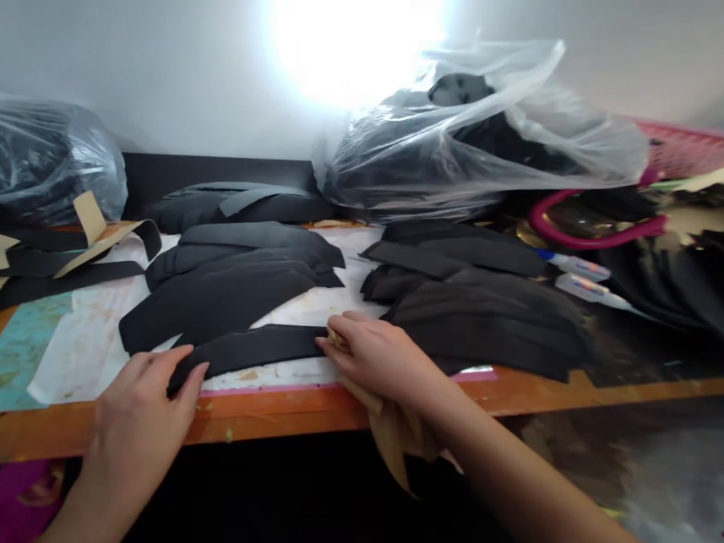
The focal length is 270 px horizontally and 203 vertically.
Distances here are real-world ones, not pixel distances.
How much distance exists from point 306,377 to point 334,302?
0.391 feet

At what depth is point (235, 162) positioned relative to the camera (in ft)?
1.558

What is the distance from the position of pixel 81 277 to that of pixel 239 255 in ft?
0.661

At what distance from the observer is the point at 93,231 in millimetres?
270

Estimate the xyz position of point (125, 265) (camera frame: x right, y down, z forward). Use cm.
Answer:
(-29.4, -0.8, 26.8)

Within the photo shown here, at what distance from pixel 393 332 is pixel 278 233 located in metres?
0.219

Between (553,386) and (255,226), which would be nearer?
(255,226)

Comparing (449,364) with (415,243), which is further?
(415,243)

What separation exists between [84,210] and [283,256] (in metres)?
0.271

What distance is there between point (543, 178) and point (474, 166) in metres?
0.078

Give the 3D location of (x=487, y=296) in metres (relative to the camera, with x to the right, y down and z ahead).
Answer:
(0.144, 0.040, 0.388)

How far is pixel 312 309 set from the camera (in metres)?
0.335

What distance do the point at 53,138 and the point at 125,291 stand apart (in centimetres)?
27.0

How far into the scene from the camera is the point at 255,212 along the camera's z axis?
36.8 centimetres

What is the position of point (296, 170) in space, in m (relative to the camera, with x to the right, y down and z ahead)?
(-0.132, -0.278, 0.523)

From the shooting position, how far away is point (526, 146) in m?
0.457

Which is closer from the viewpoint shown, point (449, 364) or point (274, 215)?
point (449, 364)

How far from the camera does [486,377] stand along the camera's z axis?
1.198 feet

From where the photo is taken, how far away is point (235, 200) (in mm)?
349

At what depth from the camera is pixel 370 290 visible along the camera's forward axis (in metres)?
0.362

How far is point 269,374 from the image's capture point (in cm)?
26.8
